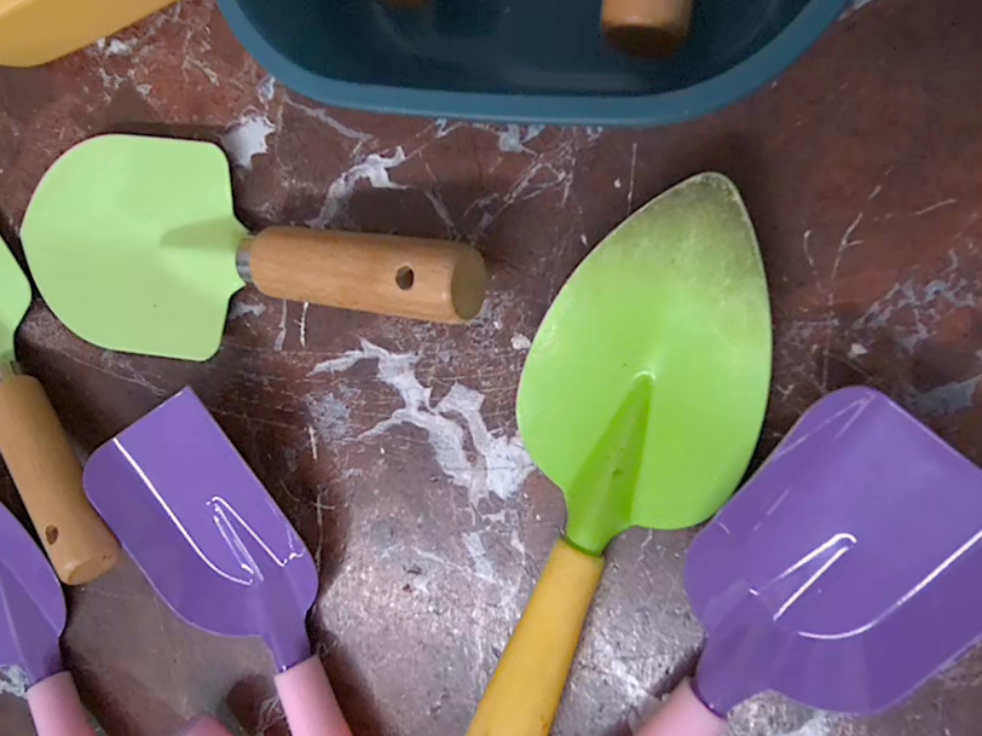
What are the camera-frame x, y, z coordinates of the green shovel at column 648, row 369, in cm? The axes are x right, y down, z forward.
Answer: [4.9, 0.2, 25.0]
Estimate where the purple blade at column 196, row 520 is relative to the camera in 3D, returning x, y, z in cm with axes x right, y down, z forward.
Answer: [-10.8, 5.4, 30.1]
